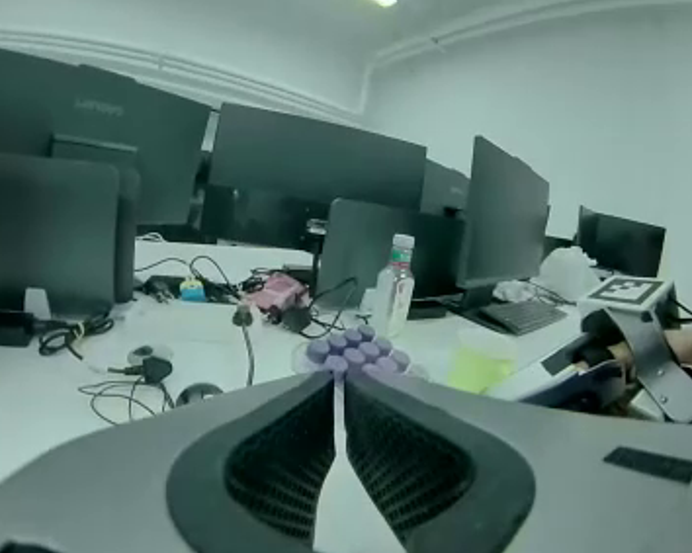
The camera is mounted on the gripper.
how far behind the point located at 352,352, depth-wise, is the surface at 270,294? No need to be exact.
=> 0.4 m, approximately.
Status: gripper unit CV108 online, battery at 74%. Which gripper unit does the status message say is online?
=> CV108
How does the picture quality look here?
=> The image is rather soft and low in detail, with a cool greenish tint.
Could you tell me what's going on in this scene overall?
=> A white desk in a plain room is crowded with dark monitors, tangled cables and assorted clutter. A clear bottle and a cluster of round purple pieces sit in the middle of the desk. The dark tips of a gripper reach in from the bottom of the view.
